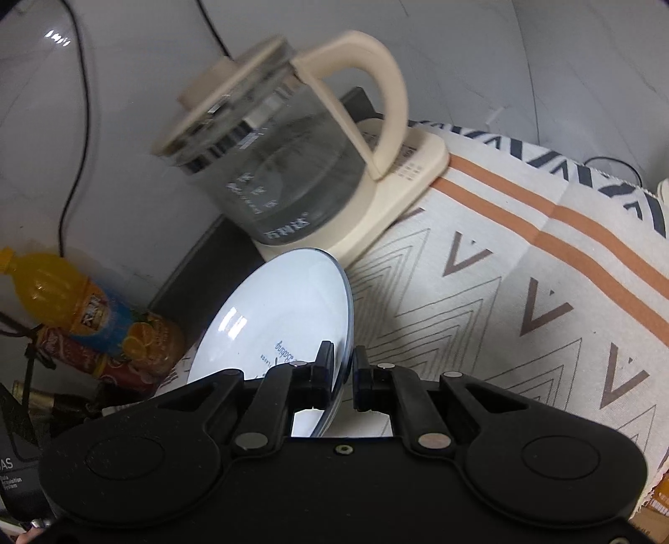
[request] Tell me which of point [491, 88] and point [272, 308] sits nearer to the lens. Tell me briefly.
[reply] Going with point [272, 308].
[request] Tell me which of point [562, 289] and point [348, 264] sits nearer to the lens. Tell me briefly.
[reply] Going with point [562, 289].
[request] Tell me which of point [371, 154] and point [225, 300] sits nearer to the lens. Tell me briefly.
[reply] Going with point [371, 154].
[request] Does point [230, 284] sit beyond the 65 cm mark from the camera?
[reply] no
[request] Q: distance between point [371, 154] and point [230, 284] in cm? Tell me briefly.
[reply] Around 22.9 cm, point to point.
[request] What's the straight distance from point [348, 264] over to point [272, 308] in cm? Tell me briefly.
[reply] Close to 10.0 cm.
[request] distance from point [225, 300] to point [562, 289] in cm? Tell me briefly.
[reply] It's about 35.6 cm.
